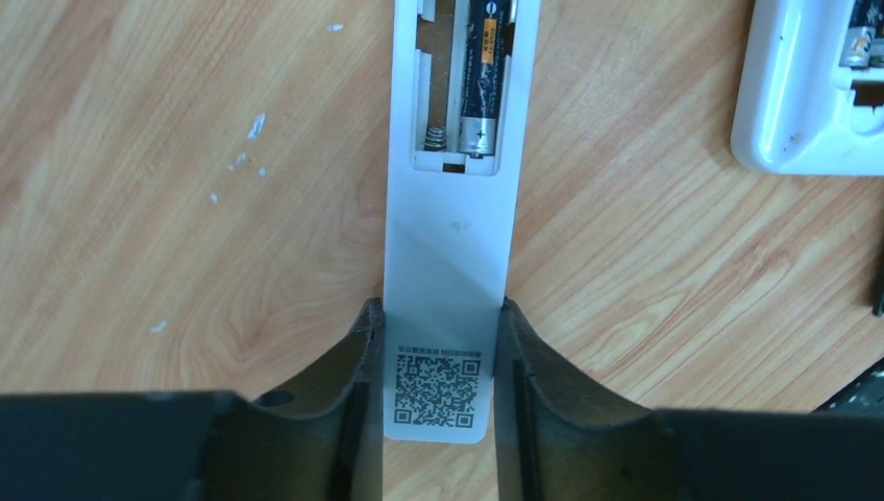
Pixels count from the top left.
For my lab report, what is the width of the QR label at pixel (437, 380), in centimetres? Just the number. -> 2.5
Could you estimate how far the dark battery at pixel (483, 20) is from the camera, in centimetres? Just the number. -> 10.9
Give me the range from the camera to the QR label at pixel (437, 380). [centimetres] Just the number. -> 13.9
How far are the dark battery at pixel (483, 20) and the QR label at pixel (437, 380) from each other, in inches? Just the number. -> 4.0
